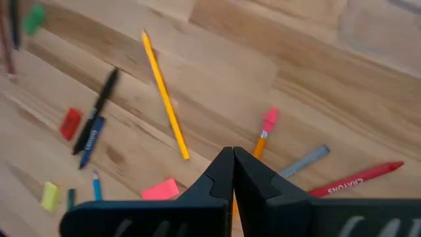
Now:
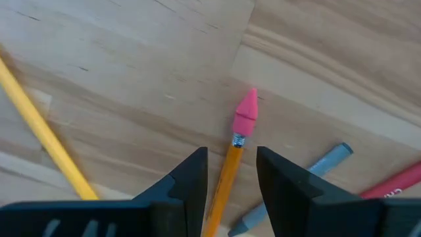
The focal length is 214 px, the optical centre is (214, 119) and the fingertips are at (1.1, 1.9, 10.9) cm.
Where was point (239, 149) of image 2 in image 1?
[264, 140]
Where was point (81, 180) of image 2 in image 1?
[184, 146]
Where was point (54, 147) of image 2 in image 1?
[175, 126]
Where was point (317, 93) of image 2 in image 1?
[311, 115]
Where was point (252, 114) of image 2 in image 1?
[273, 121]
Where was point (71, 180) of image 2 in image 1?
[180, 146]
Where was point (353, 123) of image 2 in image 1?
[332, 134]
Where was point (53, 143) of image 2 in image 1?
[174, 124]
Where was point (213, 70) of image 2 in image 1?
[255, 97]
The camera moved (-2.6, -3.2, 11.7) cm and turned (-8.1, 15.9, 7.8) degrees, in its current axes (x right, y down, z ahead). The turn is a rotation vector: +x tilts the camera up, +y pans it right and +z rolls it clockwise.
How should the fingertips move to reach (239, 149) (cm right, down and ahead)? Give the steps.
Same point in image 1: (264, 140)
Lens distortion: small
Without the rotation = (264, 140) rotated by (8.1, -15.9, -7.8) degrees = (204, 107)
Shift in y = 107 - 149 = -42 px
Pixels from centre = 107 - 119 = -12 px
Depth = (focal length · move down - pixels from centre · move ahead) / shift = (214 · (-3.2) - (-12) · 11.7) / (-42) = (-684.8 - (-140.4)) / (-42) = -544.4 / (-42) = 13.0 cm
Right of the camera = (x - centre x) · depth / focal length = (239 - 214) · 13.0 / 214 = 1.5 cm
Down from the camera = (y - centre y) · depth / focal length = (149 - 119) · 13.0 / 214 = 1.8 cm
From the fingertips = (right, down, depth) - fingertips = (1.5, 1.8, 13.0) - (1.1, 1.9, 10.9) = (0.4, -0.1, 2.1) cm
Between the fingers? no
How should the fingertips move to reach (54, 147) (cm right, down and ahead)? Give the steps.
Same point in image 1: (175, 126)
Lens distortion: small
Without the rotation = (175, 126) rotated by (8.1, -15.9, -7.8) degrees = (108, 105)
Shift in x = 108 - 54 = 54 px
Pixels from centre = 108 - 214 = -106 px
Depth = (focal length · move right - pixels from centre · move ahead) / shift = (214 · (-2.6) - (-106) · 11.7) / 54 = (-556.4 - (-1240.2)) / 54 = 683.8 / 54 = 12.7 cm
Right of the camera = (x - centre x) · depth / focal length = (54 - 214) · 12.7 / 214 = -9.5 cm
Down from the camera = (y - centre y) · depth / focal length = (147 - 119) · 12.7 / 214 = 1.7 cm
From the fingertips = (right, down, depth) - fingertips = (-9.5, 1.7, 12.7) - (1.1, 1.9, 10.9) = (-10.6, -0.2, 1.8) cm
Between the fingers? no
